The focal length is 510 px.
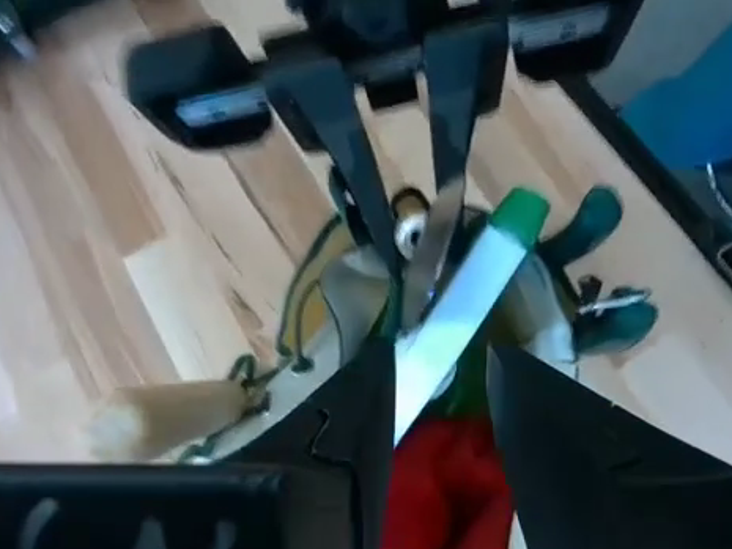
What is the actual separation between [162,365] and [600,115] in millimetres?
335

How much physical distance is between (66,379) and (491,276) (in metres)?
0.275

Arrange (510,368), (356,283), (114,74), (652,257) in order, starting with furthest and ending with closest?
(114,74), (652,257), (356,283), (510,368)

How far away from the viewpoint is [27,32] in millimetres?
390

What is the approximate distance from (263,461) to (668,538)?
43 millimetres

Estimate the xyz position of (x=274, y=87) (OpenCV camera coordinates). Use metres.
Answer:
(-0.032, -0.066, 0.182)

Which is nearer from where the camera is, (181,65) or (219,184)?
(181,65)

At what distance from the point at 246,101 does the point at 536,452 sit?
18.0 cm

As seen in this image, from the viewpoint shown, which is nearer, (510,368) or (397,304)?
(510,368)

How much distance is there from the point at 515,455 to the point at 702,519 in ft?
0.157

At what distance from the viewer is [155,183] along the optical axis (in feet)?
1.144

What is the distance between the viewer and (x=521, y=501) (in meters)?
0.085

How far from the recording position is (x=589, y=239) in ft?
0.501

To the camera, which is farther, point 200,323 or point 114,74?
point 114,74

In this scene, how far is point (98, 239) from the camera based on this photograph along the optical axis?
0.338 m

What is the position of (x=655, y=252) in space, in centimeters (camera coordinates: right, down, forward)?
(18.7, -1.4, 31.7)

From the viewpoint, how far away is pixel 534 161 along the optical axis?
34.1 cm

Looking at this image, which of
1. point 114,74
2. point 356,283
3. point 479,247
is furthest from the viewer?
point 114,74

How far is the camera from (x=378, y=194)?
0.591 ft

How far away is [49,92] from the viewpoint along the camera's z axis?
376 mm

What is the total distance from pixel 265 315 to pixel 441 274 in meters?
0.176

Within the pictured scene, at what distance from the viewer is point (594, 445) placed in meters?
0.061

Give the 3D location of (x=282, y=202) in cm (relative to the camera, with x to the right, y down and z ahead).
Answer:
(-5.4, -4.8, 34.0)
